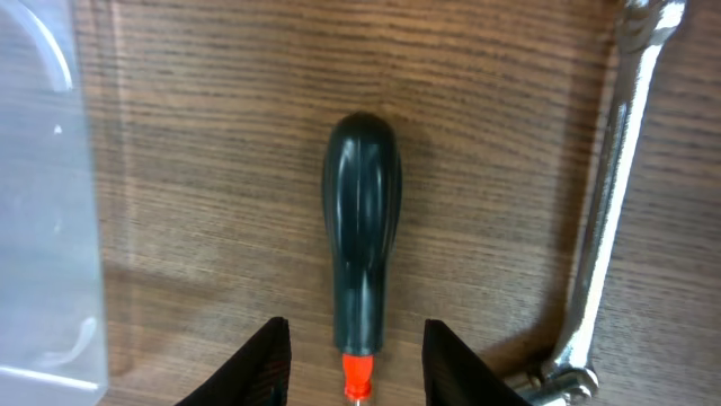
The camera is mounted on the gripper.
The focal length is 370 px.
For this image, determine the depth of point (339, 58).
10.8 centimetres
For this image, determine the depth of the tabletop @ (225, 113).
11.7 centimetres
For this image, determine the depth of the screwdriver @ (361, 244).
10.4 centimetres
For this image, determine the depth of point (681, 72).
10.0 centimetres
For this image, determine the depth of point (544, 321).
12.7 centimetres
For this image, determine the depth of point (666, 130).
10.5 centimetres
